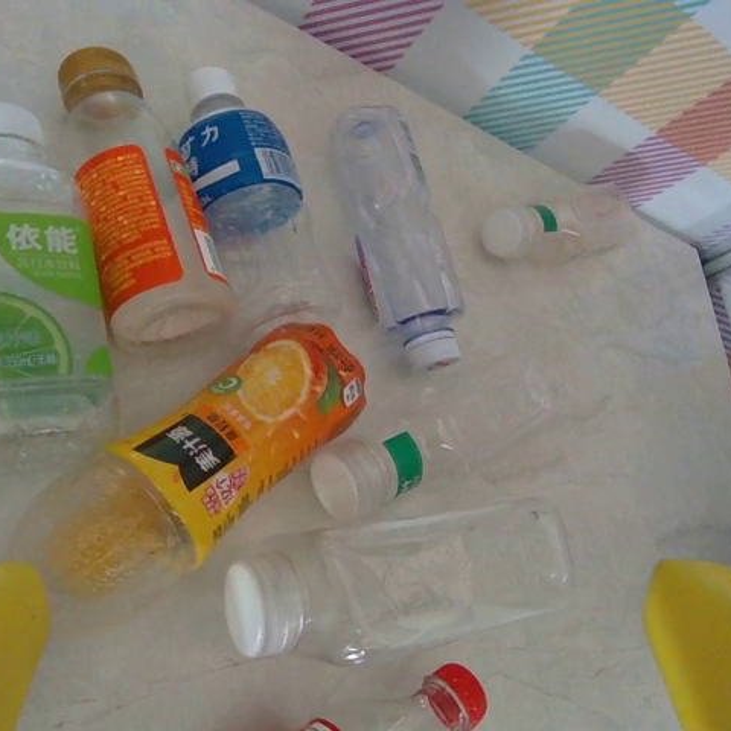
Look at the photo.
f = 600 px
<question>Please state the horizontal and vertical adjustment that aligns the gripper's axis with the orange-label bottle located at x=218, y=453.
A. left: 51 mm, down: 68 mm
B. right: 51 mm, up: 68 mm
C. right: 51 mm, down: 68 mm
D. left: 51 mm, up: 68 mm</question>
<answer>A. left: 51 mm, down: 68 mm</answer>
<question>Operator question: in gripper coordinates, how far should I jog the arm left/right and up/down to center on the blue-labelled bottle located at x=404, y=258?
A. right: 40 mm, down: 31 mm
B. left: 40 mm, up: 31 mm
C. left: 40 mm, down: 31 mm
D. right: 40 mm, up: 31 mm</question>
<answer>A. right: 40 mm, down: 31 mm</answer>
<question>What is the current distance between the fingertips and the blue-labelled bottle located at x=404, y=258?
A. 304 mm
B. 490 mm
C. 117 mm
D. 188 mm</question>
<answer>A. 304 mm</answer>
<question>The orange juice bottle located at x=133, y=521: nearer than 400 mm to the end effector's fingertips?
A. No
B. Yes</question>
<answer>B. Yes</answer>
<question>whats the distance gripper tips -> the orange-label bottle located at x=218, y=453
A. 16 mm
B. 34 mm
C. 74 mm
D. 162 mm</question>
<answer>D. 162 mm</answer>
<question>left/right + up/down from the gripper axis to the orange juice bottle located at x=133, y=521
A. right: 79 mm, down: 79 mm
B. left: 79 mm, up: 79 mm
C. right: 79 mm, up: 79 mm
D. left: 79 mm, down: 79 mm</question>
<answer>D. left: 79 mm, down: 79 mm</answer>
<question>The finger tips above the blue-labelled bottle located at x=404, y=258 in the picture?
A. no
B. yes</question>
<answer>A. no</answer>
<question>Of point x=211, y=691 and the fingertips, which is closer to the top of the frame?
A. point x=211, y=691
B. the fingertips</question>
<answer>B. the fingertips</answer>
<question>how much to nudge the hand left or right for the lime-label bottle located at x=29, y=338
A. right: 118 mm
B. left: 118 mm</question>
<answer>B. left: 118 mm</answer>
